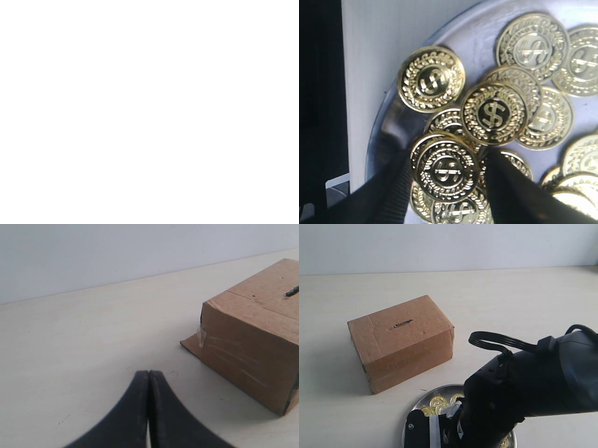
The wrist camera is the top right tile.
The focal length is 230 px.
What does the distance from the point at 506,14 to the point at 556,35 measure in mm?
26

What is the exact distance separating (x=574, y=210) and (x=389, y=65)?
4.10 inches

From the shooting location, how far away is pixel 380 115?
0.117 m

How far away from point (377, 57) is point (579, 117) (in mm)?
112

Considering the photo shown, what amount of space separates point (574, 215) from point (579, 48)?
0.081 metres

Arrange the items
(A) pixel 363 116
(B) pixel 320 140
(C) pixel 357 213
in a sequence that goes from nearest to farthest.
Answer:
(C) pixel 357 213 < (A) pixel 363 116 < (B) pixel 320 140

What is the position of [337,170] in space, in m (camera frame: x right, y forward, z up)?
(-0.167, 0.352, -0.103)

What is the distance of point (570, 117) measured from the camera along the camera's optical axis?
0.121 metres

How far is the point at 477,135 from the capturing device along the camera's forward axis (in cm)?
12.3

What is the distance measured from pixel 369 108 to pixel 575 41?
0.112 m

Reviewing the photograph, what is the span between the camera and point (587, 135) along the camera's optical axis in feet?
0.397

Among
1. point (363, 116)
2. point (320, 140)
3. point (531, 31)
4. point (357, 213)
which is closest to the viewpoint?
point (357, 213)

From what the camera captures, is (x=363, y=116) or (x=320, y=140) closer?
(x=363, y=116)

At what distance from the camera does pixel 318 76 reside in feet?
0.972

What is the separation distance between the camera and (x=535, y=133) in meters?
0.123

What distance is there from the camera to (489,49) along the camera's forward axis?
0.385ft

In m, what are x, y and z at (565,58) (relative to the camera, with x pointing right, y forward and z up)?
(0.057, 0.113, 0.022)

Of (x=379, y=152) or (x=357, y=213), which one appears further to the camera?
(x=379, y=152)

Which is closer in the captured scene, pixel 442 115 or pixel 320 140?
pixel 442 115

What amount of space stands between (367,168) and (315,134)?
0.223 metres

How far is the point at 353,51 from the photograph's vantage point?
0.417 ft

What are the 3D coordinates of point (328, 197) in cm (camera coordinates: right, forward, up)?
(-17.9, 34.8, -14.2)

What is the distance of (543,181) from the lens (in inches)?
5.02
